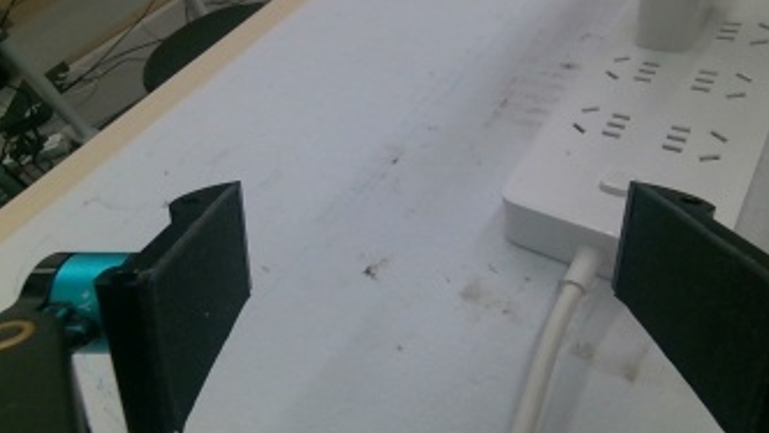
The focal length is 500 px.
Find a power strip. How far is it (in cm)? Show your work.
Location: (661, 121)
Edges: (582, 74), (762, 140)
Size in pixels = sqrt((762 - 582)^2 + (140 - 74)^2) = 192 px
Real size ≈ 8.4 cm
Distance = focal length * real size / size in pixels = 500 * 8.4 / 192 = 21.9 cm
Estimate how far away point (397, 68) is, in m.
0.355
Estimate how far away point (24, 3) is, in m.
1.491
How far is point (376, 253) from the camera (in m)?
0.252
